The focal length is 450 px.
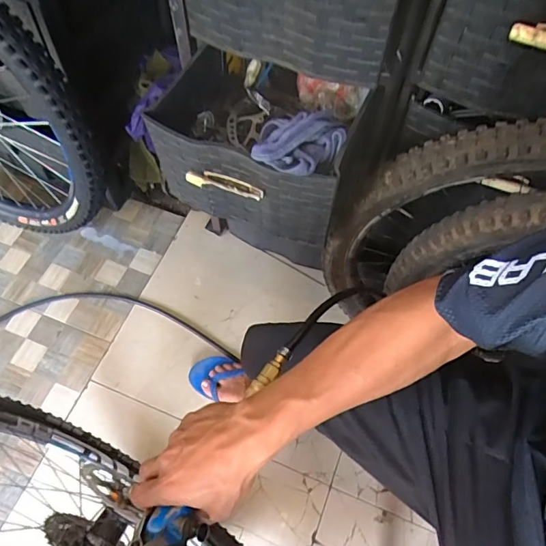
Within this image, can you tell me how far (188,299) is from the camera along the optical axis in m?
1.14

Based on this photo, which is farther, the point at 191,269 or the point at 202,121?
the point at 191,269

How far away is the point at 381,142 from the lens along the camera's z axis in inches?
31.99

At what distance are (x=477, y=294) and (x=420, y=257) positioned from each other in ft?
1.17

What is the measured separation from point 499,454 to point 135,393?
81.3cm

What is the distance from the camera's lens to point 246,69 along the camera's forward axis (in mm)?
811

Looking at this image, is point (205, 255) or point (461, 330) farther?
point (205, 255)

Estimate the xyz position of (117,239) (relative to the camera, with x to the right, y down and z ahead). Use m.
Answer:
(-0.430, -0.092, 1.236)

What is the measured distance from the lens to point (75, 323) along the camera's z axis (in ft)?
3.66

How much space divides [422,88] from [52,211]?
0.92 metres

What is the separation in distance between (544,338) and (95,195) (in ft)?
3.02

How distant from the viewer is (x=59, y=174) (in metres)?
1.02

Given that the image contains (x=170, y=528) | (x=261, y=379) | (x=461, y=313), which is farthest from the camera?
(x=261, y=379)

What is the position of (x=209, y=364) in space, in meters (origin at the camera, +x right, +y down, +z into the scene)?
(-0.149, 0.213, 1.041)

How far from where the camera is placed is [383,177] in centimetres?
66.8

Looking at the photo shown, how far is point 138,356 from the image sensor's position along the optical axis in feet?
3.55

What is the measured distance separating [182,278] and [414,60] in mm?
769

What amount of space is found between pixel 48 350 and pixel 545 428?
3.385 ft

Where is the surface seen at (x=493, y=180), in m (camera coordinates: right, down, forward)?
(0.311, -0.130, 0.628)

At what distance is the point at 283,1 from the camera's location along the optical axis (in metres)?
0.57

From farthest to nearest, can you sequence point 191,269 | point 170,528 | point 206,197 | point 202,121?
point 191,269
point 206,197
point 202,121
point 170,528

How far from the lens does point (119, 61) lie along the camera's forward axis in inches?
41.59

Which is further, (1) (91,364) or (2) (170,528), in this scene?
(1) (91,364)
